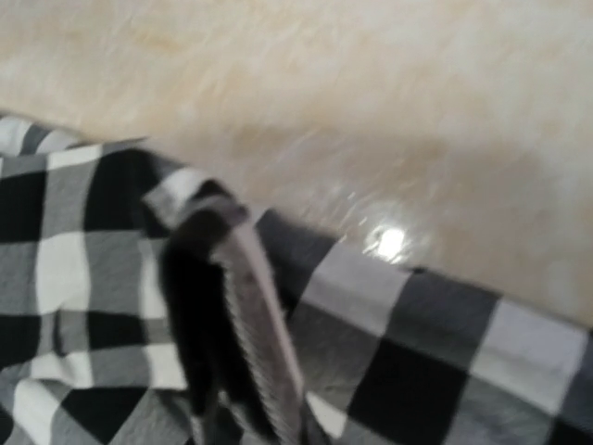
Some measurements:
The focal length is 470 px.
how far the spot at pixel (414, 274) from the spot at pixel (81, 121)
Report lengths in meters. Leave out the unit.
0.253
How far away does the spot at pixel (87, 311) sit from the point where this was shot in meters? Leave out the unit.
0.230
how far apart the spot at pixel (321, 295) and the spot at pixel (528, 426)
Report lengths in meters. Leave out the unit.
0.100
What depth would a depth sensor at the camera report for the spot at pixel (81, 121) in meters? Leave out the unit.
0.317
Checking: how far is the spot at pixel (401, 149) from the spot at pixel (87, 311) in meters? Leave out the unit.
0.181
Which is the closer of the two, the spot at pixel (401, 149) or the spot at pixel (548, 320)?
spot at pixel (548, 320)
